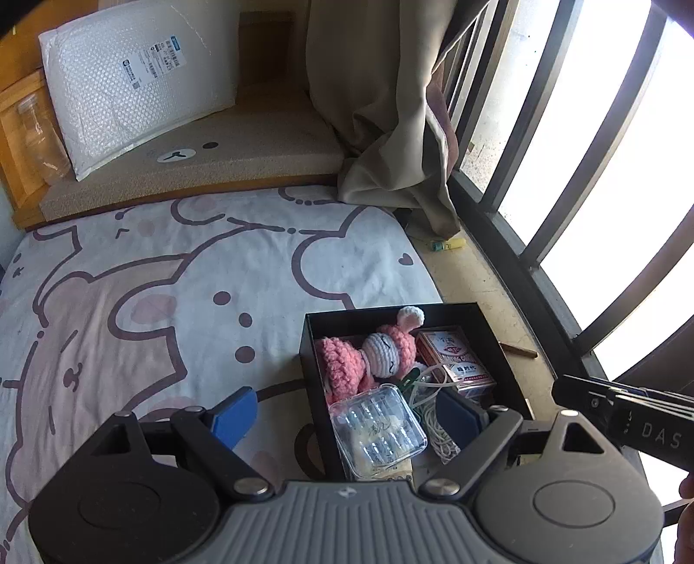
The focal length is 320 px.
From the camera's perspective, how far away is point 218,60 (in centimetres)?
48.2

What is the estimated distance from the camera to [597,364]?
32.9cm

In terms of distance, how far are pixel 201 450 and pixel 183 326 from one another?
29.7 cm

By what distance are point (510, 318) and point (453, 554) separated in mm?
526

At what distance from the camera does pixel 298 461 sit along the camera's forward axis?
0.894 ft

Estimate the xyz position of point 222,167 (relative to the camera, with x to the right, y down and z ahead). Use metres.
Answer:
(-0.191, -0.232, 0.438)

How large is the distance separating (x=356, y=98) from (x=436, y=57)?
22.3cm

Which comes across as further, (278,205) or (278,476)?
(278,205)

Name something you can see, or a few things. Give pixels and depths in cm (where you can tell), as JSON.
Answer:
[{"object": "curtain", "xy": [382, 130]}, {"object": "brown pen", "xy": [515, 350], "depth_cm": 45.6}, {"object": "black open box", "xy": [491, 334], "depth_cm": 32.5}, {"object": "pink crocheted doll", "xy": [373, 356], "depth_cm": 30.3}, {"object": "clear plastic case", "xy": [378, 430]}, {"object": "bubble-wrap mailer", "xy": [134, 82], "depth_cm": 36.7}]

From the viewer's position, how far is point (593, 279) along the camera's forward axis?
0.332 metres

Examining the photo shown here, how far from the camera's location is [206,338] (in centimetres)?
32.8

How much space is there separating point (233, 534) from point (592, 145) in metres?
0.443

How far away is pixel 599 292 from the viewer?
0.324 m

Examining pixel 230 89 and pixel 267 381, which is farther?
pixel 230 89

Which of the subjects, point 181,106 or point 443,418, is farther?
point 181,106

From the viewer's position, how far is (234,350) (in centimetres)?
32.6

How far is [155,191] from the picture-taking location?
0.425 metres

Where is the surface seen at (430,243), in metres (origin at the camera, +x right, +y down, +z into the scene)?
(0.153, -0.134, 0.566)
